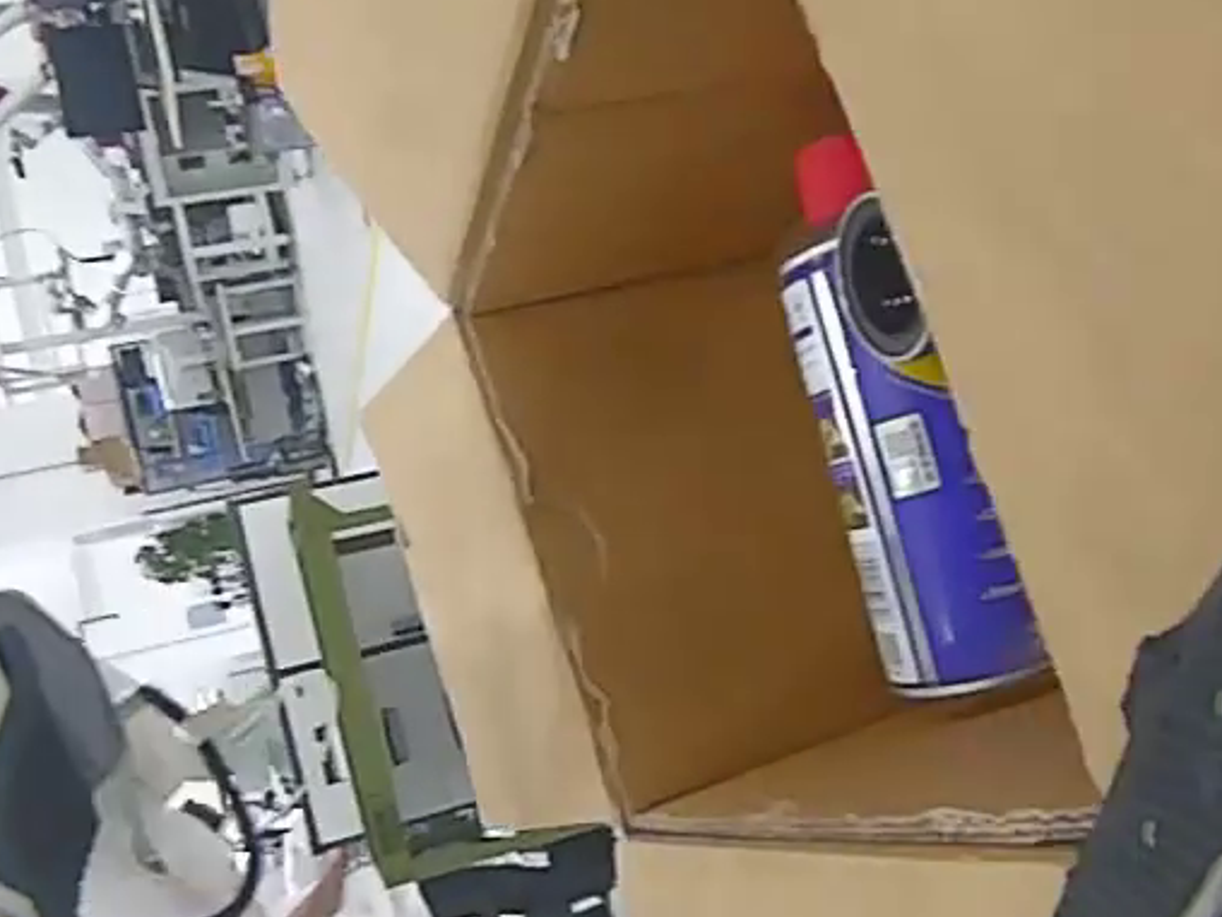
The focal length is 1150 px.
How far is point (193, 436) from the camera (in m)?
6.312
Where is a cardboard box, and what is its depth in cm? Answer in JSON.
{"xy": [621, 412], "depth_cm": 49.4}
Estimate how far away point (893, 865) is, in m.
0.249
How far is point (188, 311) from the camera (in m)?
6.119
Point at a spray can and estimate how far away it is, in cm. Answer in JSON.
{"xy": [941, 588], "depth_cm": 38.0}
